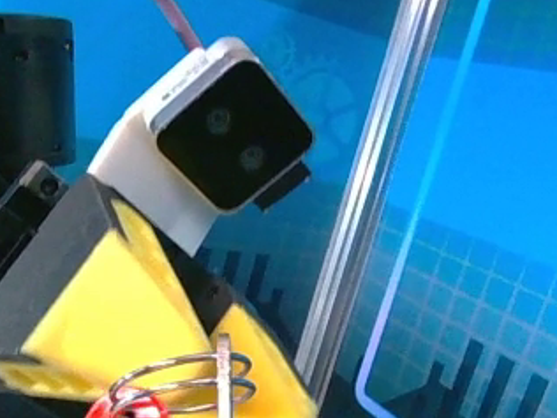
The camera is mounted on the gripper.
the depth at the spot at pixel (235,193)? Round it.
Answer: Approximately 9 inches.
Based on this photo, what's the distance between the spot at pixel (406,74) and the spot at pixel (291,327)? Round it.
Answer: 14 inches or so.
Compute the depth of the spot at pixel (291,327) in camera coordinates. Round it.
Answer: The depth is 38 inches.
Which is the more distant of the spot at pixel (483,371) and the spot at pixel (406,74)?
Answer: The farther one is the spot at pixel (406,74).
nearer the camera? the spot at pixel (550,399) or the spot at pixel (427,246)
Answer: Going with the spot at pixel (550,399).
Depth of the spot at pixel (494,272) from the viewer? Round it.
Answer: Maybe 31 inches.
